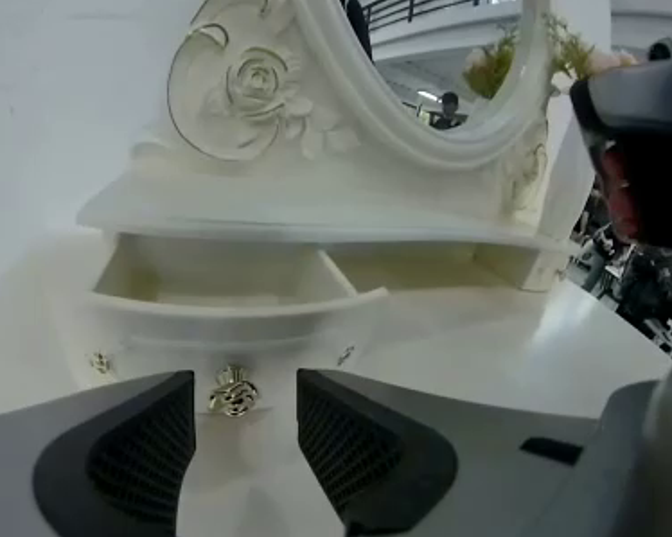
[request] At which pixel can you see a carved scroll, and how far away, in centimetres? (Use "unknown" if it's out of view.)
[reply] 248,87, 21 centimetres
[request] Estimate the camera's range to the surface at 500,320. (Unit: centimetres) No need to be exact. Tell me briefly.
[reply] 34 centimetres.
[request] Am I right that the surface at 164,207 is closer to the camera than the surface at 460,268, or not? Answer yes or no.
[reply] Yes.
